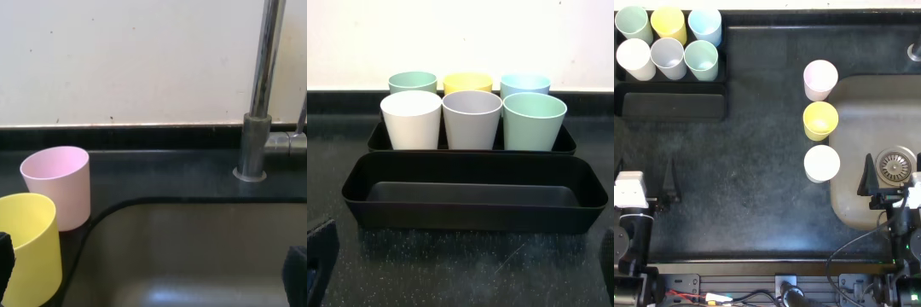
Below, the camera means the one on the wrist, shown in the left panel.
Distance from the jaw tips to the faucet seen at (264, 85) along the approach axis?
a) 0.41 m
b) 0.29 m

b)

State whether the faucet seen at (264, 85) appears left or right of the gripper.
a) right
b) left

a)

